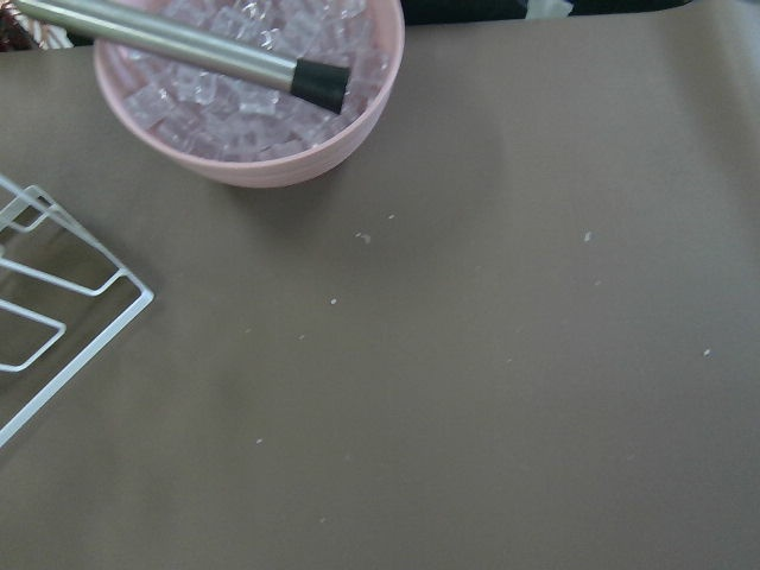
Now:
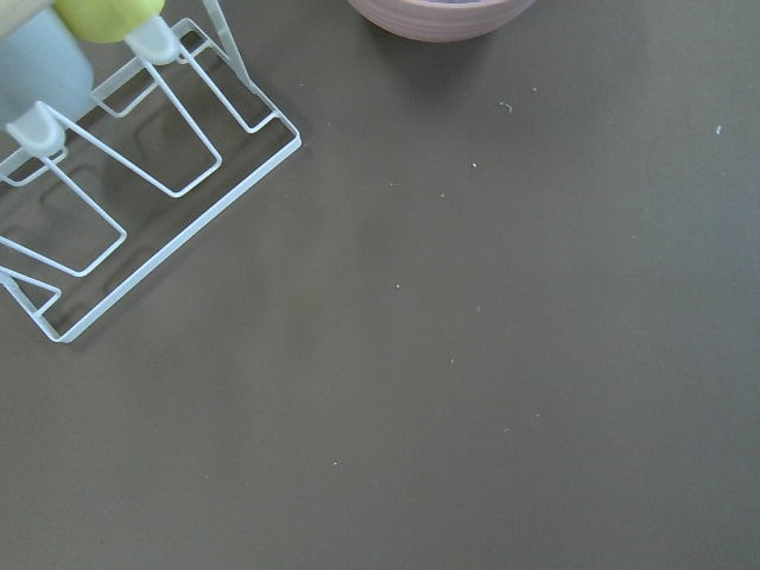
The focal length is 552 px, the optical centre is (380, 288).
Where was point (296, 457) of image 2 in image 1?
out of view
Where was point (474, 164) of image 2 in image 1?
[333, 299]
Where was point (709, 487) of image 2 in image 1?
out of view
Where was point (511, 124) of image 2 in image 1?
[369, 254]
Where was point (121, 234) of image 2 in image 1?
out of view
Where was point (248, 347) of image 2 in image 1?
[97, 528]
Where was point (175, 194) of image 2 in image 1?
[16, 367]
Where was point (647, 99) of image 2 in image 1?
[509, 213]
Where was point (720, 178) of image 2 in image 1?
[594, 288]
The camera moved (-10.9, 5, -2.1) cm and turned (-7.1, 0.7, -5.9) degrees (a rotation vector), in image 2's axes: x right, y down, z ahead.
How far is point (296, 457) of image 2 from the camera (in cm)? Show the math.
In image 1: out of view, so can't triangulate
Depth by eye: about 38.4 cm
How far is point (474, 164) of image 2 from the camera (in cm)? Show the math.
In image 1: (333, 299)
Lens distortion: small
Without the rotation = (333, 299) rotated by (7.1, -0.7, 5.9) degrees = (329, 225)
Shift in x = 329 - 474 = -145 px
Pixels from centre = 329 - 380 = -51 px
Depth = (focal length * move right - pixels from centre * move ahead) / shift = (552 * (-10.9) - (-51) * (-2.1)) / (-145) = (-6016.8 - 107.1) / (-145) = -6123.9 / (-145) = 42.2 cm
